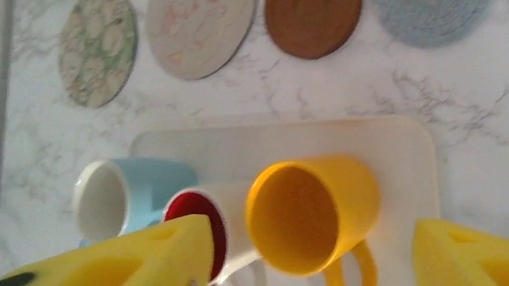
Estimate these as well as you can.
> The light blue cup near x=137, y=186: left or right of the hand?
Left
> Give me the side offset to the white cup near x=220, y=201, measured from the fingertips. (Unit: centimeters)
8.0 cm left
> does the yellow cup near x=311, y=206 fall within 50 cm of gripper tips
Yes
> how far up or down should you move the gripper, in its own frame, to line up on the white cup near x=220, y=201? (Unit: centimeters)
15.3 cm down
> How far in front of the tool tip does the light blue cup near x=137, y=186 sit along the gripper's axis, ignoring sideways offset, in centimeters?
21.4 cm
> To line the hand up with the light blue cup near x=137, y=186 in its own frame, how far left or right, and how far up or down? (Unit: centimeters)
16.5 cm left / 16.1 cm down
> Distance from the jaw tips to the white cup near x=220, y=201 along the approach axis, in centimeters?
18.7 cm
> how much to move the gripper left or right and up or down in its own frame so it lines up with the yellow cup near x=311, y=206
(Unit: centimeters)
0.1 cm left / 18.2 cm down
